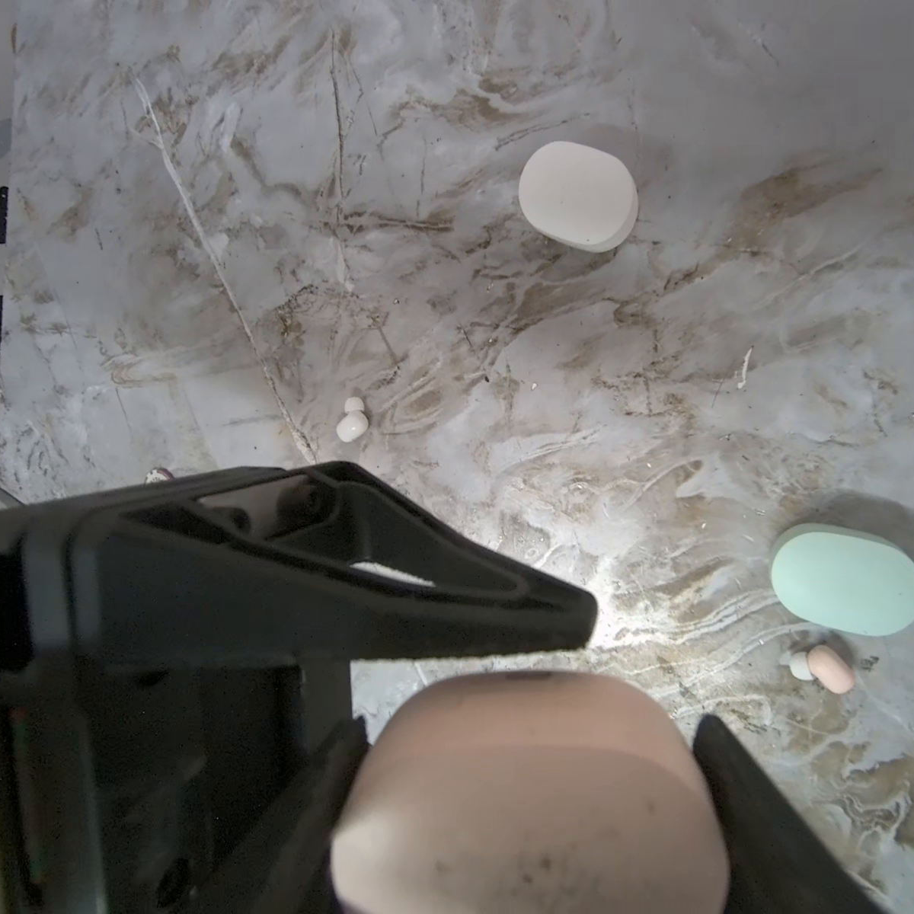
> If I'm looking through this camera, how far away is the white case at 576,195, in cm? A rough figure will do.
25
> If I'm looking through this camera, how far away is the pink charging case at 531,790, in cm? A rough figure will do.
7
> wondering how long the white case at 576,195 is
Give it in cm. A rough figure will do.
6
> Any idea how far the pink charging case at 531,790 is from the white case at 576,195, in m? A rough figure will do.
0.24
